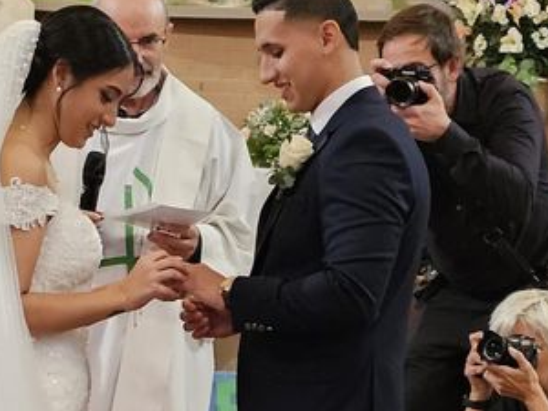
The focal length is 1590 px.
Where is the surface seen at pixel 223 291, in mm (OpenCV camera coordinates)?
(-110, 188, 3469)

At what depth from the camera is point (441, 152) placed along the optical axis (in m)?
4.05

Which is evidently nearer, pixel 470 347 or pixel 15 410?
pixel 15 410

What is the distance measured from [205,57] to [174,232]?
529 centimetres

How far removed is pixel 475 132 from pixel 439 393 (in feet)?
2.48

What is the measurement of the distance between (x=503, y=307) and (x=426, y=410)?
1.76ft

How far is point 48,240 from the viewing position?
11.7 feet

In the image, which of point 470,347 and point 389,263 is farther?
point 470,347

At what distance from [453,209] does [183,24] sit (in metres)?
4.96

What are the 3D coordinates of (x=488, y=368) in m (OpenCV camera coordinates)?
(0.54, 0.41, 4.03)

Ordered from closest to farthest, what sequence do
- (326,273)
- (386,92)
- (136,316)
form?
(326,273) < (386,92) < (136,316)

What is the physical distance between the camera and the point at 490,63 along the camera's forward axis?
7.85m

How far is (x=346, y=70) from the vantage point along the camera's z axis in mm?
3465

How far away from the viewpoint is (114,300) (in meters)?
3.53

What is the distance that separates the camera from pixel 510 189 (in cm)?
411

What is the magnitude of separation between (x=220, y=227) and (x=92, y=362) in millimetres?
587

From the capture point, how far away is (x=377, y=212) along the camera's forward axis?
3.28m

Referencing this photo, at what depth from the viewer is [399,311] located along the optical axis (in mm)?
3425

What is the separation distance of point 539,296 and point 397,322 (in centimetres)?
84

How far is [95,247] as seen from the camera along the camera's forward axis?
11.9ft

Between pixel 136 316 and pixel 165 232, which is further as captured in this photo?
pixel 136 316

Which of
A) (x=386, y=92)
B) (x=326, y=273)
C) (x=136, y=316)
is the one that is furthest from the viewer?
(x=136, y=316)

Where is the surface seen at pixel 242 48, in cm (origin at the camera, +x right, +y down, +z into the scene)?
(-18, -89, 903)
